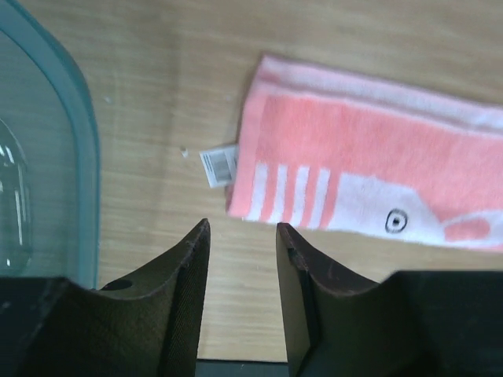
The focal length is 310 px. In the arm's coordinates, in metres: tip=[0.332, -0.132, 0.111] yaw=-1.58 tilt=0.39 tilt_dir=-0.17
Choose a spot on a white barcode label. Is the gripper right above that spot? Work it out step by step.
White barcode label: at (218, 160)
Going straight down, the gripper lands at: (237, 152)
Gap right in the picture ≈ -0.014 m
Gap up in the picture ≈ -0.006 m
Picture right, in the arm's axes = (cos(yaw), sin(yaw)) = (cos(-1.58), sin(-1.58)) = (-0.009, -1.000)
Picture up, in the arm's axes = (-sin(yaw), cos(yaw)) = (1.000, -0.009)
Move = gap right * picture right + gap up * picture up = -0.014 * (-0.009, -1.000) + (-0.006) * (1.000, -0.009) = (-0.006, 0.014) m
Target = tip + move = (0.332, -0.132) + (-0.006, 0.014) = (0.326, -0.118) m
Distance to move = sqrt((-0.006)^2 + 0.014^2) = 0.015 m
Lined up (within 0.02 m)? 0.015 < 0.02, so yes
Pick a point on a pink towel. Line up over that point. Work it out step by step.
Pink towel: at (350, 152)
Going straight down, the gripper lands at: (237, 152)
Gap right in the picture ≈ 0.089 m
Gap up in the picture ≈ 0.000 m
Picture right, in the arm's axes = (cos(yaw), sin(yaw)) = (cos(-1.58), sin(-1.58)) = (-0.009, -1.000)
Picture up, in the arm's axes = (-sin(yaw), cos(yaw)) = (1.000, -0.009)
Move = gap right * picture right + gap up * picture up = 0.089 * (-0.009, -1.000) + 0.000 * (1.000, -0.009) = (-0.001, -0.089) m
Target = tip + move = (0.332, -0.132) + (-0.001, -0.089) = (0.331, -0.221) m
Distance to move = sqrt((-0.001)^2 + (-0.089)^2) = 0.089 m
Lined up to begin with (within 0.02 m)? 0.089 >= 0.02, so no
